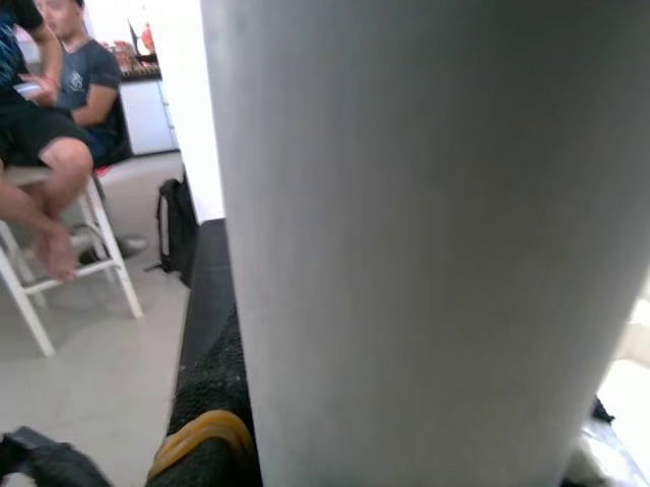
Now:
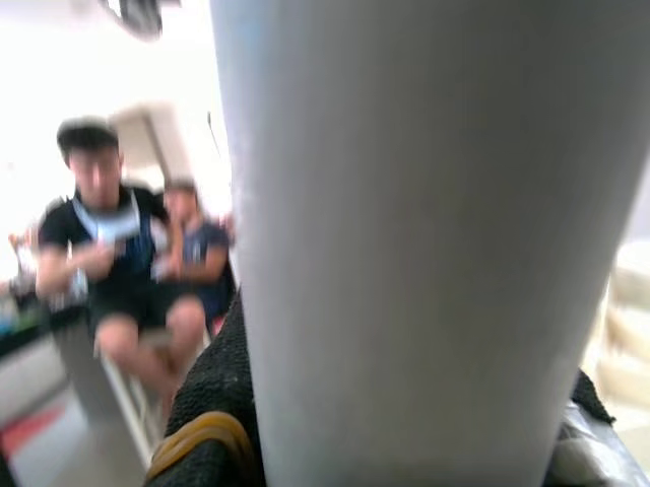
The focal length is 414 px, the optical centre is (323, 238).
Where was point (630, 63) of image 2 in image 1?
out of view
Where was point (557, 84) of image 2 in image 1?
out of view
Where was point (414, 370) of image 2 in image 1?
out of view
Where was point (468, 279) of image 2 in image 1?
out of view
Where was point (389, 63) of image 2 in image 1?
out of view
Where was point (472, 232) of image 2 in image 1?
out of view
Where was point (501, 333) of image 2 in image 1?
out of view
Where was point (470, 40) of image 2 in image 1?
out of view
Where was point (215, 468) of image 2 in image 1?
on the gripper
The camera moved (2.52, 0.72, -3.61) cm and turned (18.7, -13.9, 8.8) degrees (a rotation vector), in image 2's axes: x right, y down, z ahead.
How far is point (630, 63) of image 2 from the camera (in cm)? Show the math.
In image 1: out of view, so can't triangulate
Depth ≈ 4.2 cm
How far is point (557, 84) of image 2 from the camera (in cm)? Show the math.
In image 1: out of view, so can't triangulate
Depth ≈ 4.1 cm
